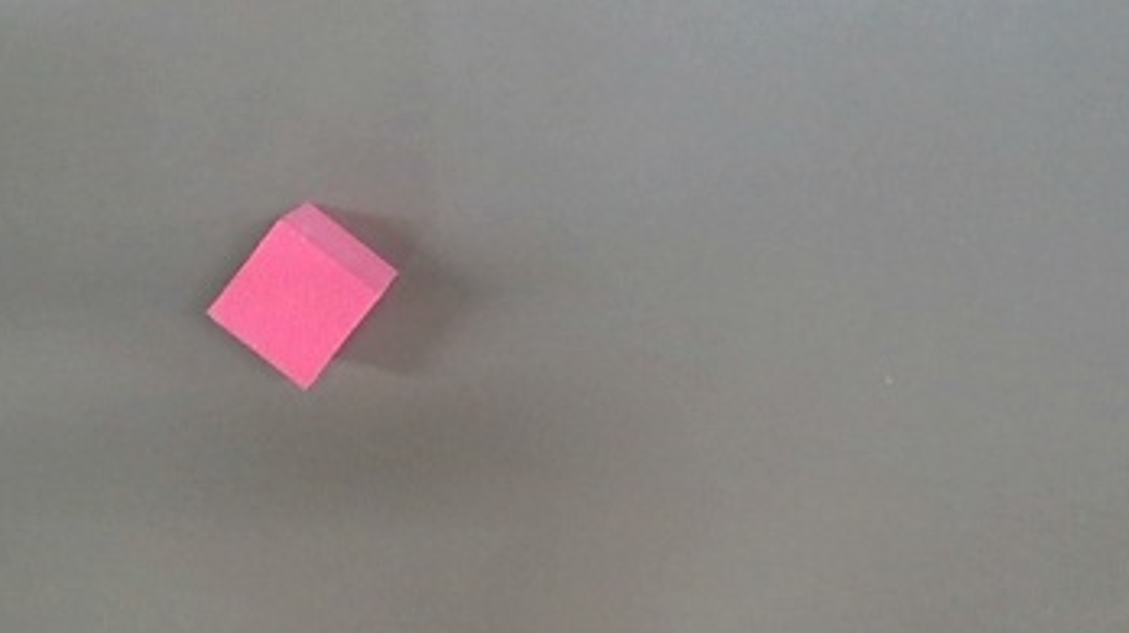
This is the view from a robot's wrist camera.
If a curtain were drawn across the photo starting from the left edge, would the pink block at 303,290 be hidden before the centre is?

yes

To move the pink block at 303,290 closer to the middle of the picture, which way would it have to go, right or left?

right

